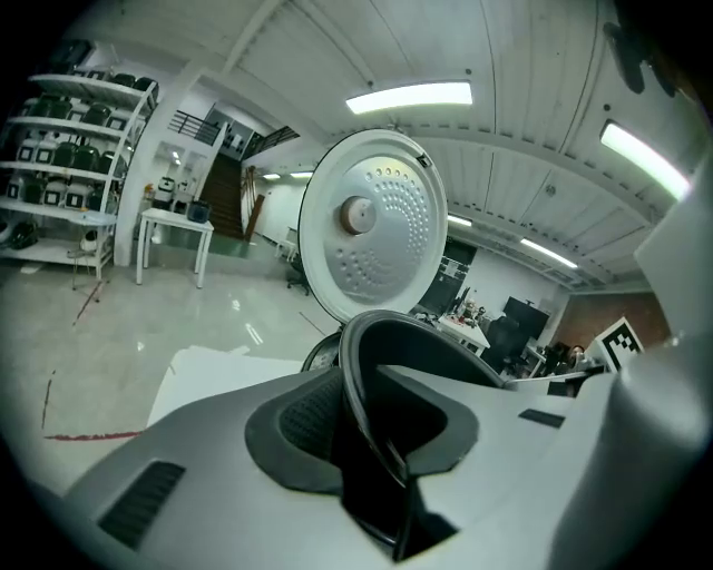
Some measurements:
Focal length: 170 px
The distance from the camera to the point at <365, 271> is 0.7 ft.
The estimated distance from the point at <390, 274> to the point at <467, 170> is 9.5 ft.
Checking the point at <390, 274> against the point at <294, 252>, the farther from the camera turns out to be the point at <294, 252>.
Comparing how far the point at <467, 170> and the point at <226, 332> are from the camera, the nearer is the point at <226, 332>.
